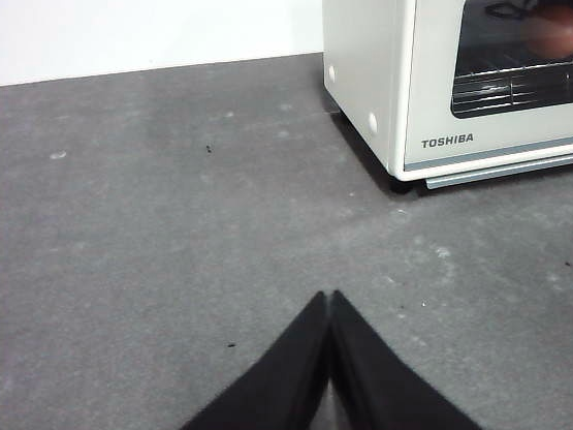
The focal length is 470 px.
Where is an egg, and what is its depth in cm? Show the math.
Pixel: (554, 29)
Endpoints: (554, 5), (554, 58)
Apparent span = 58 - 5 = 53 px
True span ≈ 3.7 cm
Depth = focal length × true span / apparent span = 470 × 3.7 / 53 = 32.8 cm
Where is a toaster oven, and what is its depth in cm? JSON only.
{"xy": [463, 94], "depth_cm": 33.2}
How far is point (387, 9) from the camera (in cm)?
31.0
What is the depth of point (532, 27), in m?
0.318
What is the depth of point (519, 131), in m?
0.363
